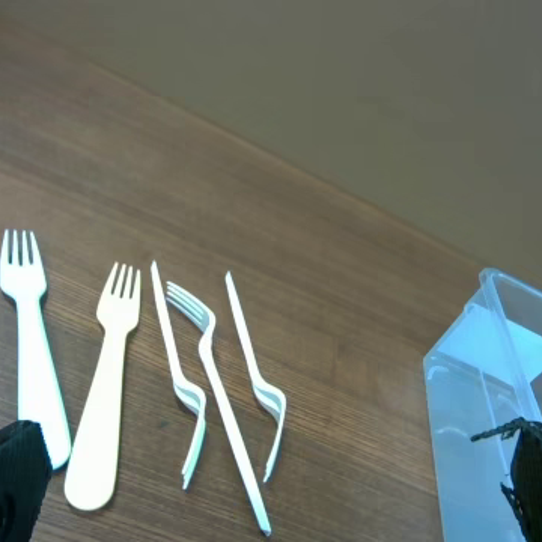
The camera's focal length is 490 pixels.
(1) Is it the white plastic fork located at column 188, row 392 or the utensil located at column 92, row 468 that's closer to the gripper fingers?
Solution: The utensil
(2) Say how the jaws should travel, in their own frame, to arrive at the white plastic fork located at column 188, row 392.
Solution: 2.2 inches left, then 4.6 inches down, then 6.2 inches forward
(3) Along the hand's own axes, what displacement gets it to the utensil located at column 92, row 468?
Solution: 3.6 inches left, then 4.5 inches down, then 3.8 inches forward
